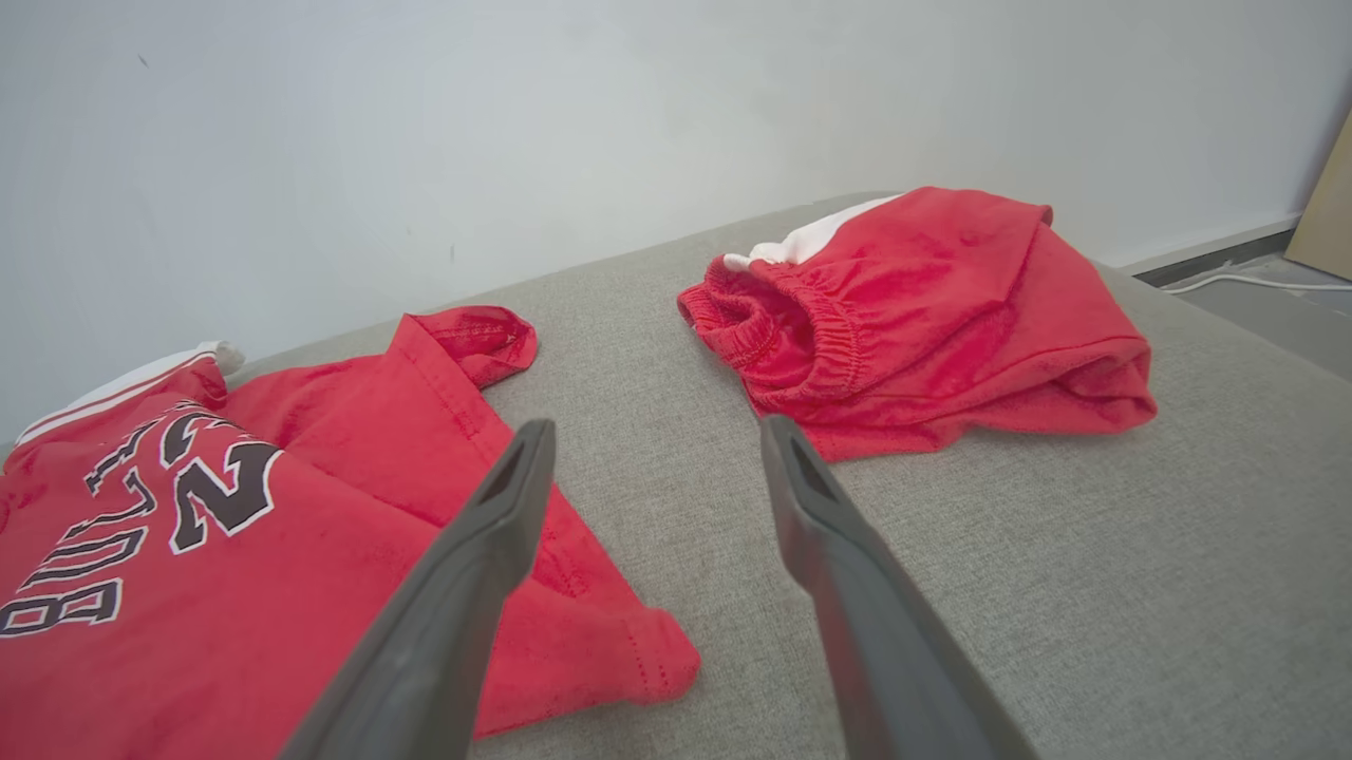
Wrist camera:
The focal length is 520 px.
Query: Would turning the camera right swing it away from or toward the red cloth near (945,325)?
[A] away from
[B] toward
Result: B
Query: To drag the red cloth near (945,325) toward the middle of the image, which side of it do you hold, left or right?
[A] right
[B] left
Result: B
